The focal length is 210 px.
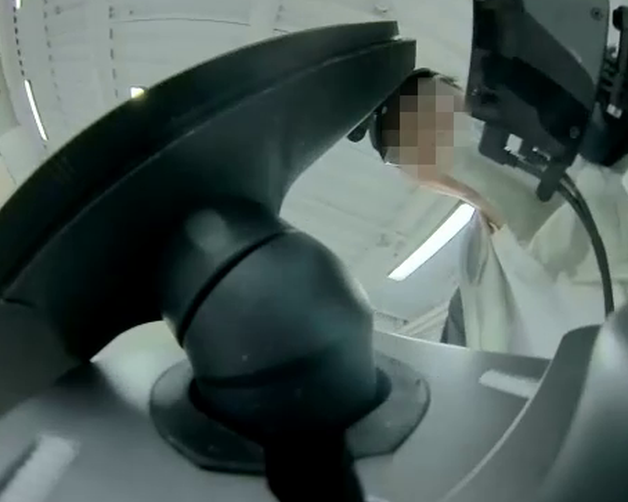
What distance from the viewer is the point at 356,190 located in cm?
202.6

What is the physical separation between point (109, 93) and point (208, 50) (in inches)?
59.56

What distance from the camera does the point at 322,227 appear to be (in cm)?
249.6

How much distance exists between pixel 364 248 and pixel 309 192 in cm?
101.1

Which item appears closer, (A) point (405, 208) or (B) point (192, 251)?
(B) point (192, 251)

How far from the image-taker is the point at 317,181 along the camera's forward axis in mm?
2022

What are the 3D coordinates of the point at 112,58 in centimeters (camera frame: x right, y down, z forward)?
(-208.6, -200.7, 99.4)

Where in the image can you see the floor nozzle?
[158,201]

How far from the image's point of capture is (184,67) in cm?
121.5

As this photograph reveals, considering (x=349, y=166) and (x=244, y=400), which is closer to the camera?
(x=244, y=400)

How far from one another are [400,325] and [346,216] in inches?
95.78

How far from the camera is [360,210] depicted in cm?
220.7

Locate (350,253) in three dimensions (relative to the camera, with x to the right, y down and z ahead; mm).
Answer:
(479, 40, 2752)

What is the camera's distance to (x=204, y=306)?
5.5cm

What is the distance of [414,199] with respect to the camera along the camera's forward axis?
1.99 m

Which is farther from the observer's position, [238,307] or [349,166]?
[349,166]

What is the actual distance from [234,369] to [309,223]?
2.45m

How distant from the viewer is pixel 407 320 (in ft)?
11.98
